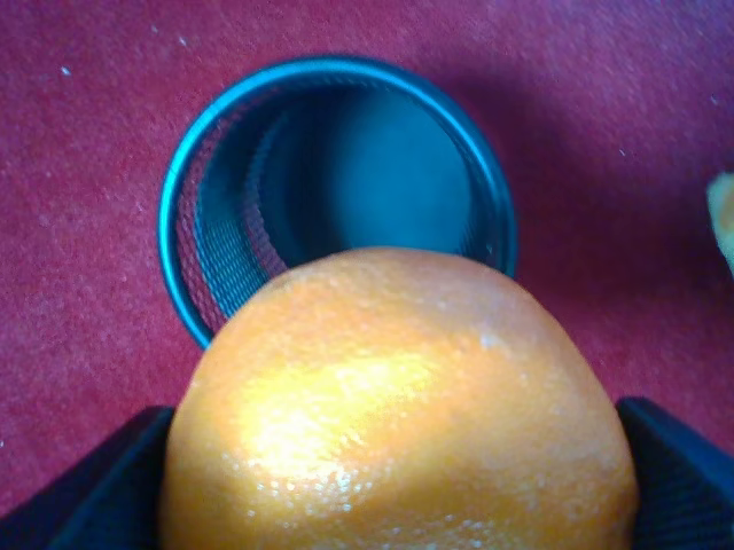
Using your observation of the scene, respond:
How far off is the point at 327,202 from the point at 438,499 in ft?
0.622

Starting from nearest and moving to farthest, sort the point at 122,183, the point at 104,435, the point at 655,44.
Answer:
the point at 655,44, the point at 122,183, the point at 104,435

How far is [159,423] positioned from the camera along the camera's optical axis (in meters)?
0.111

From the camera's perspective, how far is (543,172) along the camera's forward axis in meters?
0.258

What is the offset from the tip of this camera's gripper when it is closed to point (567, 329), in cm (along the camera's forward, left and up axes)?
(14.9, -7.3, 1.1)

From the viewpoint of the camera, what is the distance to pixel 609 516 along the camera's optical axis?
0.086 metres

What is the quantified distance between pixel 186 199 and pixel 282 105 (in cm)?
5.1

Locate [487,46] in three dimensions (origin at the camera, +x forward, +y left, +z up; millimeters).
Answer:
(248, -41, 83)

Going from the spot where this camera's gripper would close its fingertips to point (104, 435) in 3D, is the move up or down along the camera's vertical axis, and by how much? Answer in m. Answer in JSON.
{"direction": "down", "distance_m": 0.036}

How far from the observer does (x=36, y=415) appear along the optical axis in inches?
11.63

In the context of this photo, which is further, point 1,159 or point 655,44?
point 1,159

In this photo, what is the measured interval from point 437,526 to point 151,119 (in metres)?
0.222

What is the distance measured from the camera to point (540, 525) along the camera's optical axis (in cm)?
8.0

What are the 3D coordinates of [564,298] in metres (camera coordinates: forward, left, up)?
(0.270, -0.074, -0.007)

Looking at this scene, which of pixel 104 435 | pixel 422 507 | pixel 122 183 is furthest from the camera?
pixel 104 435

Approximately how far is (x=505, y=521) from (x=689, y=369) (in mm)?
223

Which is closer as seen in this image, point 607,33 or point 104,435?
point 607,33

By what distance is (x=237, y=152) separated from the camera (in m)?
0.206

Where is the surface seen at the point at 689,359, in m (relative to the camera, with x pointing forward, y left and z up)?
(0.273, -0.123, -0.031)

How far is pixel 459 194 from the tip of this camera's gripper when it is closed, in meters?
0.146

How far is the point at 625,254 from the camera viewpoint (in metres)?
0.264

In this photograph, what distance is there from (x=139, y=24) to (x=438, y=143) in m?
0.116

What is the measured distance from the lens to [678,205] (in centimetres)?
25.8

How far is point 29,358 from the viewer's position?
0.948ft

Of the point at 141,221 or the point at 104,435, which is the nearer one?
the point at 141,221

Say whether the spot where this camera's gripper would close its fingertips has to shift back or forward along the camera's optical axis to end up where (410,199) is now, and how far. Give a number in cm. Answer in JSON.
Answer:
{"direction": "forward", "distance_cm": 13.4}

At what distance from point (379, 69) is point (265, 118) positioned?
5.8 centimetres
